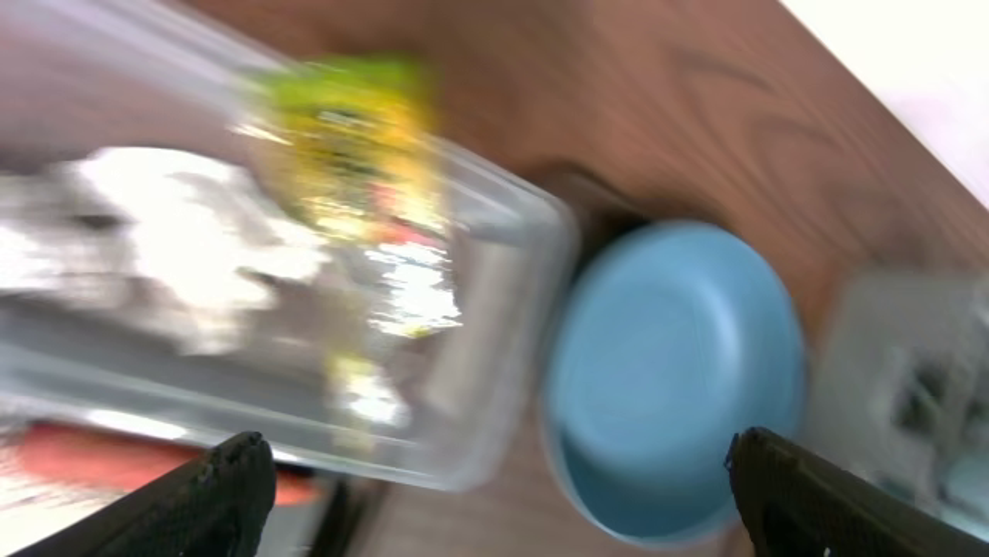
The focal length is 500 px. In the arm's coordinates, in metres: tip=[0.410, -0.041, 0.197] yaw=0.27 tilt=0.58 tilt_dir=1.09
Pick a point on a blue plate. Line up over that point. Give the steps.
Blue plate: at (677, 364)
Where the gripper would land: (368, 343)
Offset right in the image ≈ 0.235 m
Offset up in the image ≈ -0.040 m
Image right, in the arm's axes = (cos(yaw), sin(yaw)) = (cos(0.27), sin(0.27)) = (0.964, 0.267)
Image up, in the arm's axes = (-sin(yaw), cos(yaw)) = (-0.267, 0.964)
Move = offset right × image right + offset up × image up = 0.235 × (0.964, 0.267) + (-0.040) × (-0.267, 0.964) = (0.237, 0.024) m
Target = tip + move = (0.410, -0.041) + (0.237, 0.024) = (0.647, -0.017) m
Length of the move = √(0.237² + 0.024²) = 0.238 m
Already lined up (within 0.02 m)? 0.238 ≥ 0.02, so no
